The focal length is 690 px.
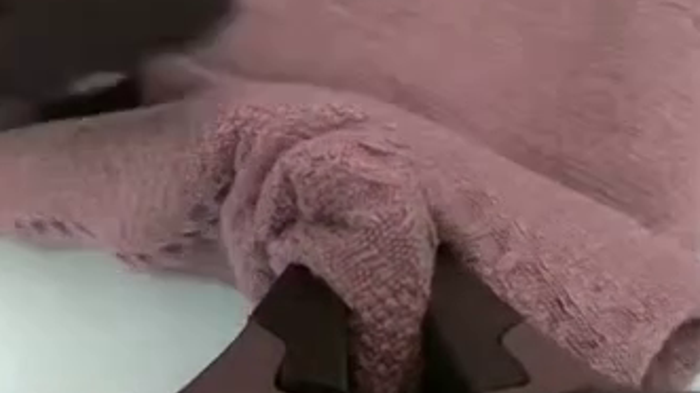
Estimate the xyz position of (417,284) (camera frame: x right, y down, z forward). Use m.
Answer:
(0.008, 0.011, 0.086)

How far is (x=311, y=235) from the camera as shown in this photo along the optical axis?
92mm

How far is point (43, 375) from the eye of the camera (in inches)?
7.88

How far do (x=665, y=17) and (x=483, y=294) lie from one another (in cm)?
11.1

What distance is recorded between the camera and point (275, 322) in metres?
0.074

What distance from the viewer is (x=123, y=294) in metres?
0.201

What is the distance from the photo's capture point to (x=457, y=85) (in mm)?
165

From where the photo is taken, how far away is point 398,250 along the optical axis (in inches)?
3.43

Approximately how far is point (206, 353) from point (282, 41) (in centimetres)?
9.0

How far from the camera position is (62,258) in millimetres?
208

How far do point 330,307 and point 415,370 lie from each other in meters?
0.014

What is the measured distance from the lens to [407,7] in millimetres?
170

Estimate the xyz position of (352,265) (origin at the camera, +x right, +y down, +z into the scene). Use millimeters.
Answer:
(0, 8, 86)

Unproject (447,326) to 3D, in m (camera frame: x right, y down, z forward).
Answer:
(0.010, 0.014, 0.077)

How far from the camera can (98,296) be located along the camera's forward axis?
203mm

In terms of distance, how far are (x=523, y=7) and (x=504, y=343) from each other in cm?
11.6
